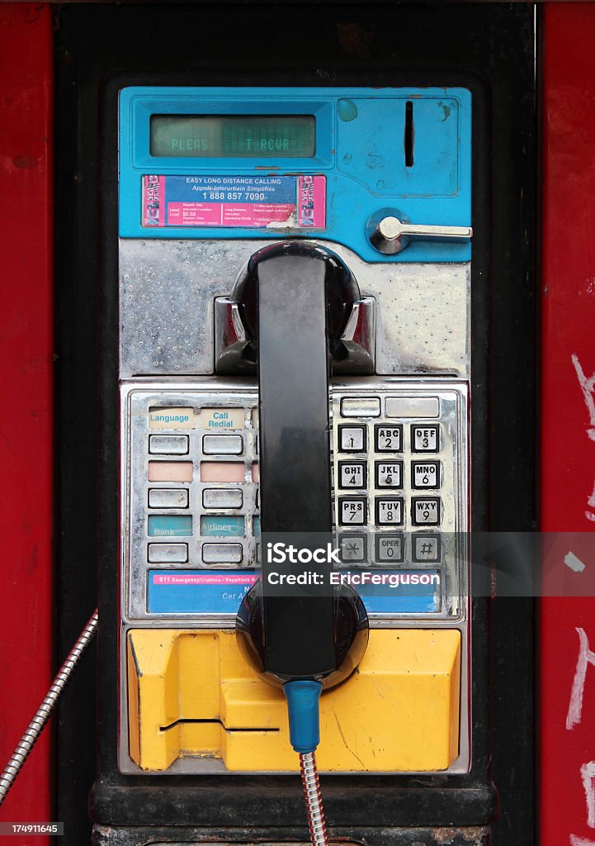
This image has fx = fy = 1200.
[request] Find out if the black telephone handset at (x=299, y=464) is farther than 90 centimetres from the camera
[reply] No
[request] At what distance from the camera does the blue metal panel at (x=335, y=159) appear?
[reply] 63.7 centimetres
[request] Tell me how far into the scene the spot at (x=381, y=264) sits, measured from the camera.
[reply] 63.8 centimetres
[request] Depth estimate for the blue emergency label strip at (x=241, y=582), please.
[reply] 62.8 centimetres
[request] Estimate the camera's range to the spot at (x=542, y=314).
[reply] 67.0 centimetres
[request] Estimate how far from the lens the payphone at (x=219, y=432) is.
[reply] 62.4 centimetres
